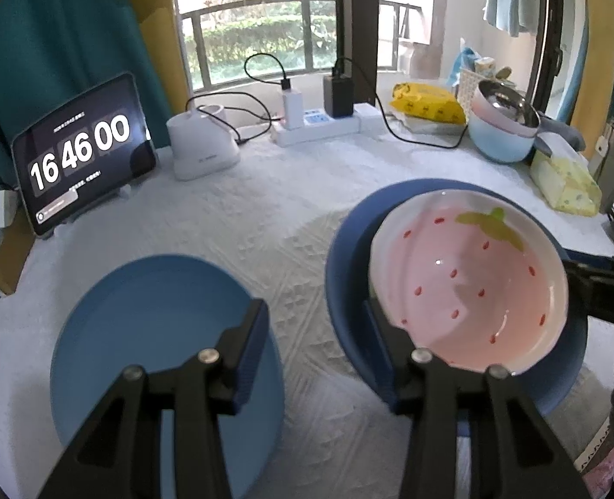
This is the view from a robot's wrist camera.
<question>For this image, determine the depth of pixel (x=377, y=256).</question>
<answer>13.2 cm</answer>
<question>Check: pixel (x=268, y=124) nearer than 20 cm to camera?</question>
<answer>no</answer>
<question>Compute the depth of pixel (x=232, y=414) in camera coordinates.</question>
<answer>6.8 cm</answer>
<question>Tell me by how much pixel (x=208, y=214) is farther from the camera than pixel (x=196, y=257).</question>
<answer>10.1 cm</answer>
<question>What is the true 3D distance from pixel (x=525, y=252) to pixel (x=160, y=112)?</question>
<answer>48.5 cm</answer>
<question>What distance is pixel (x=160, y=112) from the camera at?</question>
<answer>33.6 cm</answer>
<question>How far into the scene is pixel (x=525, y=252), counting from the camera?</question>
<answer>12.9 cm</answer>
